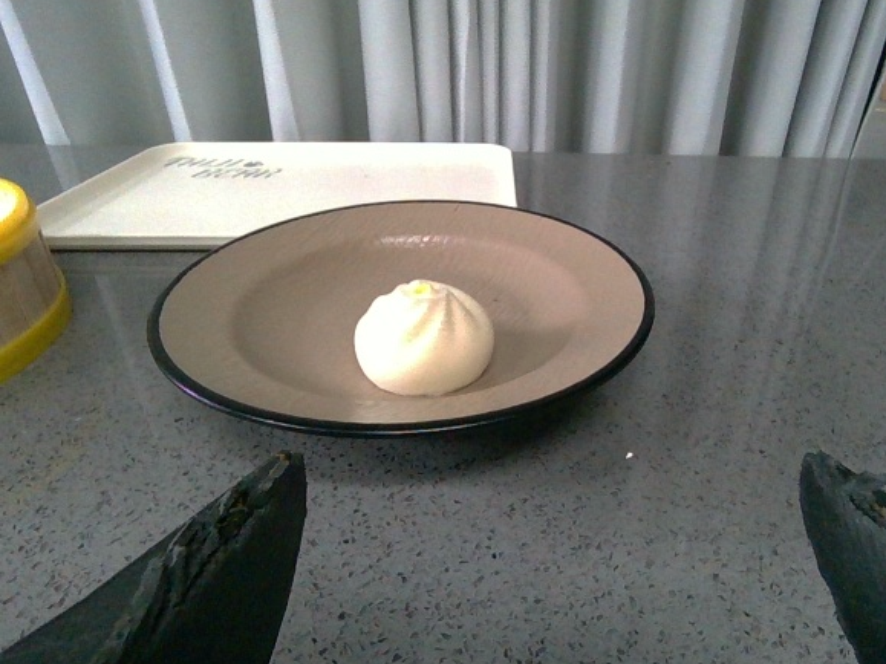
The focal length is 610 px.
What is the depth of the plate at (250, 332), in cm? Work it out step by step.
Real size ≈ 21.2 cm
Edges: (149, 342), (651, 293)
Size in the image = sqrt((651 - 149)^2 + (342 - 293)^2) = 504 px
Depth = focal length * real size / size in the image = 610 * 21.2 / 504 = 25.7 cm
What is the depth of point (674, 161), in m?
0.662
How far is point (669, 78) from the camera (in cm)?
67.6
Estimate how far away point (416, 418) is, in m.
0.205
